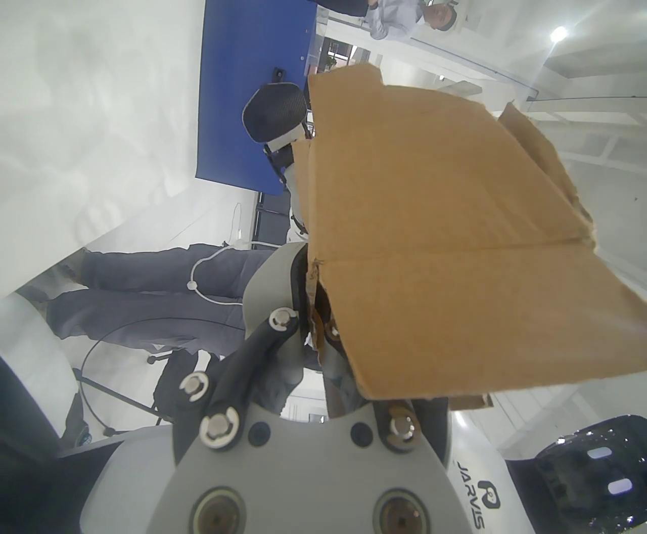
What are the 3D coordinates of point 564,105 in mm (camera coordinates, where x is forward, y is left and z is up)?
(3579, -4148, 2673)

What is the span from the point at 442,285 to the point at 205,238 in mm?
2655

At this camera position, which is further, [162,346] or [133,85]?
[162,346]

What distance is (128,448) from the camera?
0.37m

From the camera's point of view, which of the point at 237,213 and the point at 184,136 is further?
the point at 237,213

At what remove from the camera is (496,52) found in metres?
3.84

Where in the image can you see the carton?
(428,244)

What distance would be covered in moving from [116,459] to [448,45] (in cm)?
605.3

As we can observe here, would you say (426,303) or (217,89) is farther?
(217,89)

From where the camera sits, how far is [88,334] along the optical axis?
0.79m

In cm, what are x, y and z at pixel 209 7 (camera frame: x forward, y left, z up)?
(40.7, 19.2, 47.6)

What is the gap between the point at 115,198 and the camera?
30.2cm

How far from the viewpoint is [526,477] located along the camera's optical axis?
0.35 meters

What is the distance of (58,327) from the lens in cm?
76.0

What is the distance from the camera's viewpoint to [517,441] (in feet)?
11.95

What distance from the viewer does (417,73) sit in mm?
5369

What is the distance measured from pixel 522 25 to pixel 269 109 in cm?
627.9

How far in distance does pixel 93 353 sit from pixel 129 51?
1462mm
